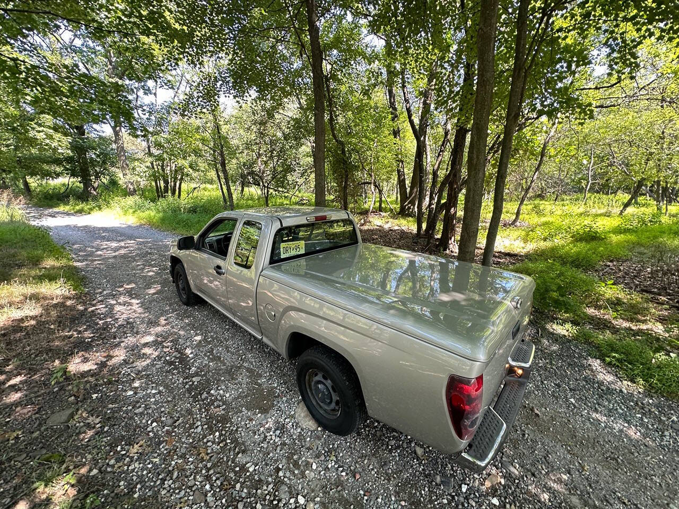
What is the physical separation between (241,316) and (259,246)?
0.97 m

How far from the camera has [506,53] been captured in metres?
4.71

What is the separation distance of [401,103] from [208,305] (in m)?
12.6

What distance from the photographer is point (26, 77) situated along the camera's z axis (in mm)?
4562

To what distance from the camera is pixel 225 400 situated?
8.64ft

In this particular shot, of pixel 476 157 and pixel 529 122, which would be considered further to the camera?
pixel 529 122

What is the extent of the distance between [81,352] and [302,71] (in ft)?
28.8

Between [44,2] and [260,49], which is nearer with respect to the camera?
[44,2]

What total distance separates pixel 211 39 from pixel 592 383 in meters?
9.45

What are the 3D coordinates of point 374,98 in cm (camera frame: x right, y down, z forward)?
(170, -765, 1266)

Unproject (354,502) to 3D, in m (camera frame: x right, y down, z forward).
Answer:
(0.11, 1.74, 1.82)

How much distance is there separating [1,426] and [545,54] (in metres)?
8.19

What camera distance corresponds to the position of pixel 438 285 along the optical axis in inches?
91.7

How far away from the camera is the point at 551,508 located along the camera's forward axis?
69.6 inches

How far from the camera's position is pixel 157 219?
1234 centimetres

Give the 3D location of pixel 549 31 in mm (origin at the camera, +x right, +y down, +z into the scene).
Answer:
(3417, -3624, 4203)

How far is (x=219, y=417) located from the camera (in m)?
2.45

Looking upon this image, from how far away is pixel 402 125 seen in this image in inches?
554

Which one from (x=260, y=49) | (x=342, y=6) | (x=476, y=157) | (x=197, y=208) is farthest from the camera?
(x=197, y=208)

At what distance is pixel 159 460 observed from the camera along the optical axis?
205 cm

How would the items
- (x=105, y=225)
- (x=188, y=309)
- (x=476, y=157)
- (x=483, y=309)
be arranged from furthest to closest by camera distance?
(x=105, y=225) → (x=188, y=309) → (x=476, y=157) → (x=483, y=309)

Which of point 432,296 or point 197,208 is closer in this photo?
point 432,296

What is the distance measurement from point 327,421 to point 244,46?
834 cm
